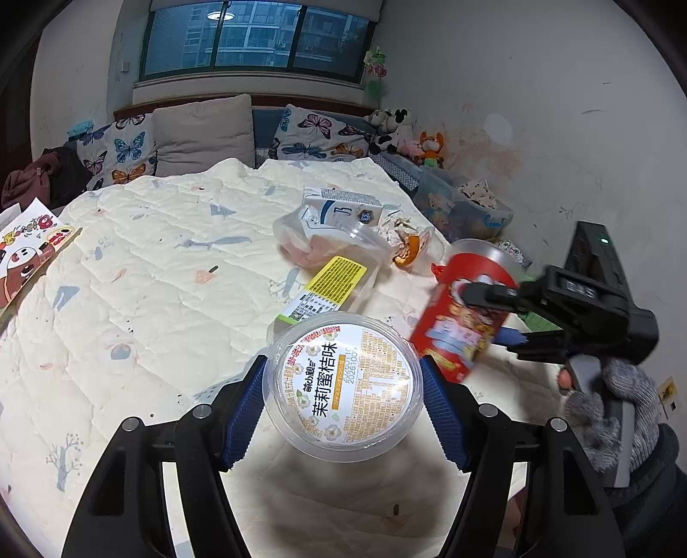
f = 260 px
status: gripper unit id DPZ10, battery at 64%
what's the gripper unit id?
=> it's DPZ10
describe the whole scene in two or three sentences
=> this is a bedroom with a bed covered in a cream patterned quilt, with butterfly-print and plain pillows at the far end below a window. stuffed toys and a plastic bin sit by the wall on the right, and some packages are lying on the bed. in front, a black gripper holds a labelled round container, and a gloved hand on the right works a second gripper holding a red printed container.
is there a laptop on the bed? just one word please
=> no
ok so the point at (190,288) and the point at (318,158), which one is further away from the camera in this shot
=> the point at (318,158)
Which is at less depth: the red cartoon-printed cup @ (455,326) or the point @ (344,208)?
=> the red cartoon-printed cup
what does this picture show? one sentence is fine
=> a black gripper holds a round clear container with a printed label over a cream quilted bed, while another gripper on the right holds a red cartoon-printed container.
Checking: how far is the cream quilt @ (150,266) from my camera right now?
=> 265 mm
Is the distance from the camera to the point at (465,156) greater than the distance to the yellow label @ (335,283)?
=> yep
